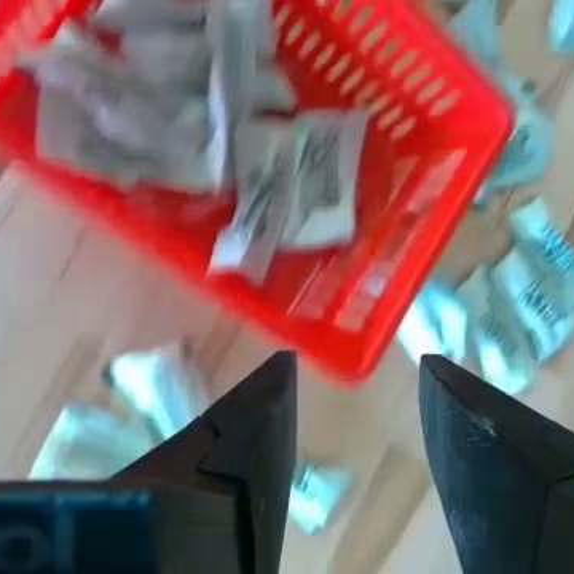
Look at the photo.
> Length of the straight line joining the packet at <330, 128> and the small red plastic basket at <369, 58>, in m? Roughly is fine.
About 0.03 meters apart.
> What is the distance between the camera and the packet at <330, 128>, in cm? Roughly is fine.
Estimated at 21 centimeters.
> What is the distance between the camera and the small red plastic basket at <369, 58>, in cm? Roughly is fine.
The camera is 19 centimeters from the small red plastic basket at <369, 58>.
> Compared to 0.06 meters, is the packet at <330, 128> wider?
No.
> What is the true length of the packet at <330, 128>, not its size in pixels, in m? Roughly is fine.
0.06 meters end to end.
